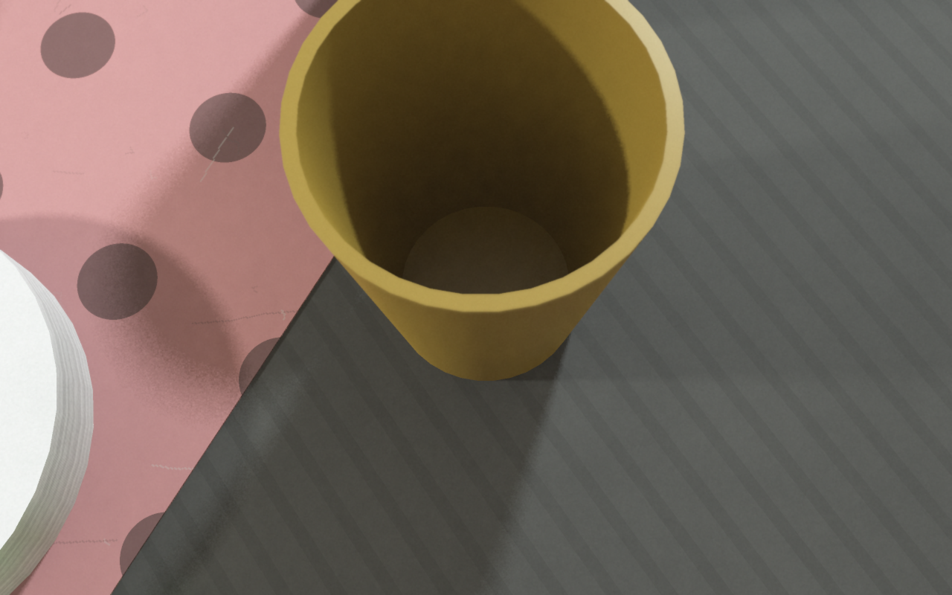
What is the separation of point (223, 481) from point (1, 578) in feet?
0.179

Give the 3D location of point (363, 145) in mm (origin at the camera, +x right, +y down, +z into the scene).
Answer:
(-24, -32, 226)

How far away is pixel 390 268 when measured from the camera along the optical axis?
0.263 meters

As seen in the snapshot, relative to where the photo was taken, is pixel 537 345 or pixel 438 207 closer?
pixel 537 345

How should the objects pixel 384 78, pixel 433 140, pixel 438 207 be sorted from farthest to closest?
pixel 438 207 > pixel 433 140 > pixel 384 78

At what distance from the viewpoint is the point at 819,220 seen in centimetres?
28.5

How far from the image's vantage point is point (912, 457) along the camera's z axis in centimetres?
26.6

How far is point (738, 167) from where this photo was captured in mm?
290

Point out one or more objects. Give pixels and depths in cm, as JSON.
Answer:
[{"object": "cup", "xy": [482, 163], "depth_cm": 26.4}]

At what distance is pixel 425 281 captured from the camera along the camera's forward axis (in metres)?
0.278

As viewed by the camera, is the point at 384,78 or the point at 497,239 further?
the point at 497,239

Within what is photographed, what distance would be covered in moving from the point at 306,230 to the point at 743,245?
0.386 feet

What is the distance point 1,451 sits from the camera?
24.5cm

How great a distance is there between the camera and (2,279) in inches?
10.15

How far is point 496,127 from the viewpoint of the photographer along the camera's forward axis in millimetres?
248

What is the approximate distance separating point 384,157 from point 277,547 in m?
0.101

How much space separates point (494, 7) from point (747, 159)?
0.111m

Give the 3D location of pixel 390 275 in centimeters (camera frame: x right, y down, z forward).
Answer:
(-1.4, -0.4, 17.8)
